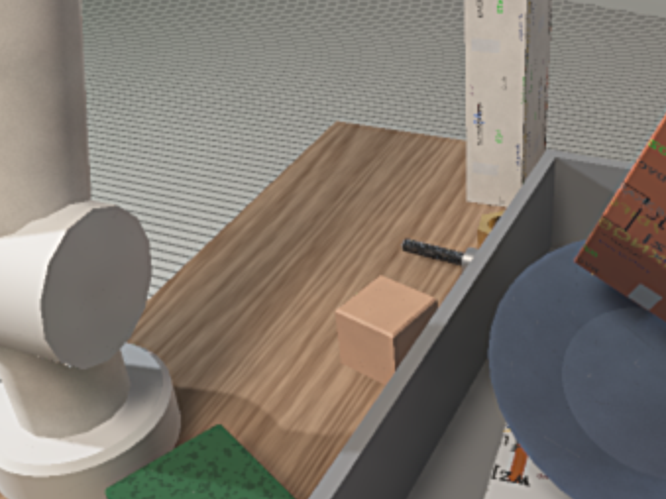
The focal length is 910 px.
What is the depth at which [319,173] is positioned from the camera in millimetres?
756

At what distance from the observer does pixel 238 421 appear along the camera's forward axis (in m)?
0.53

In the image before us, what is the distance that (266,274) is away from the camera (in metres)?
0.64

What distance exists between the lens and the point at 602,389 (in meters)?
0.42

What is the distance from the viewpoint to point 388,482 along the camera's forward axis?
17.06 inches

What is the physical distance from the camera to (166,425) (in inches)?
19.52

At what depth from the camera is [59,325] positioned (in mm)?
418
